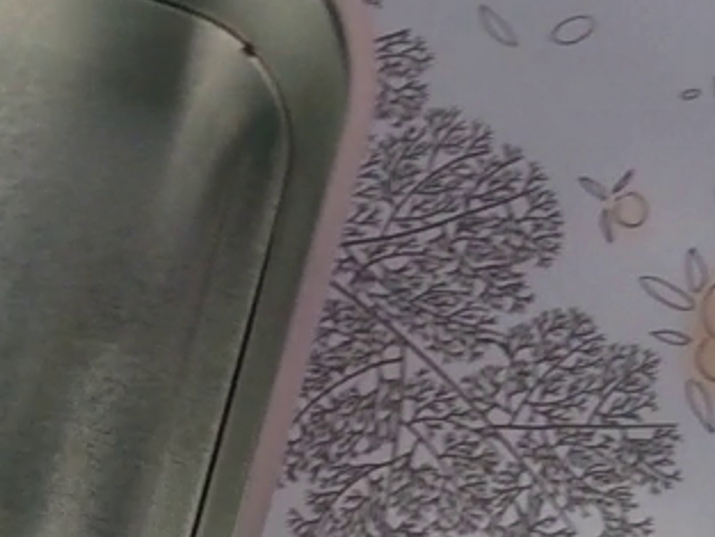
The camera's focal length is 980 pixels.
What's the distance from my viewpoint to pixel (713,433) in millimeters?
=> 163
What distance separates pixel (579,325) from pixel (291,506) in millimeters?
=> 53
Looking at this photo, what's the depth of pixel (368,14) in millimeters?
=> 139
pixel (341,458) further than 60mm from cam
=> Yes
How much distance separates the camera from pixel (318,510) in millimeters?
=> 148
